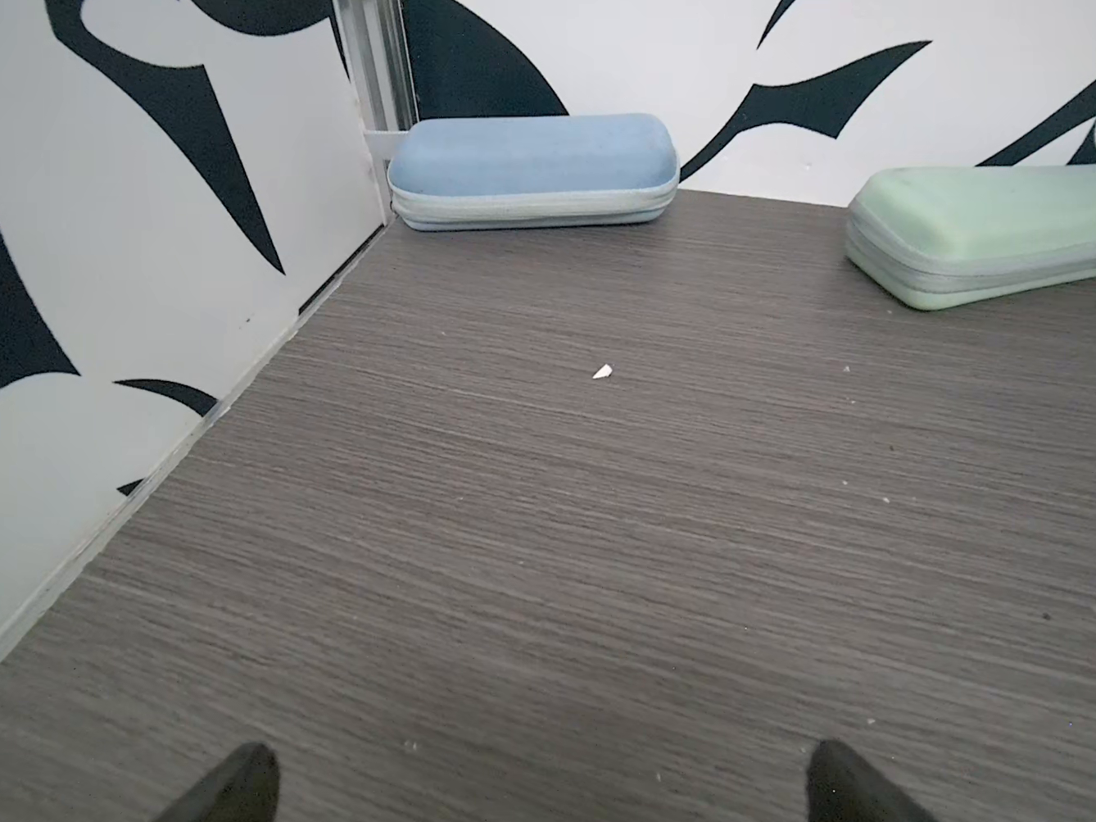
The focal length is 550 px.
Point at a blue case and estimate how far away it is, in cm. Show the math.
Position in the image: (534, 171)
Edge pixels: (388, 176), (677, 166)
Apparent size = √((677 - 388)² + (176 - 166)²) = 289 px
Physical size ≈ 18.5 cm
Distance from the camera = focal length × physical size / apparent size = 550 × 18.5 / 289 = 35.2 cm
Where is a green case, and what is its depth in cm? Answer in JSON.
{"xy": [954, 236], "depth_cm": 26.4}
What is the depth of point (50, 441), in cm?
25.5
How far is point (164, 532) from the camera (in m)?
0.21
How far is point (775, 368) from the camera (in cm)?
26.5
